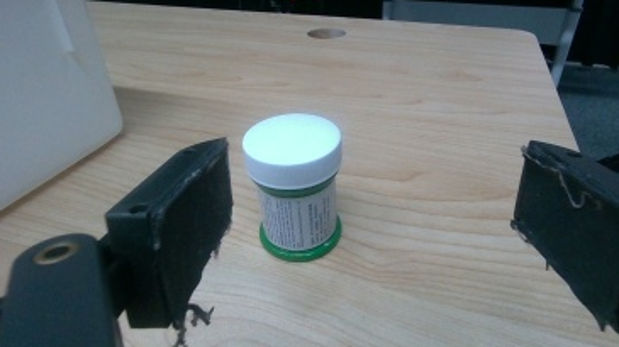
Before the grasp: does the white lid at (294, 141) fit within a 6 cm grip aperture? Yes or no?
Yes
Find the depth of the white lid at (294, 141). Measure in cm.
14.9 cm
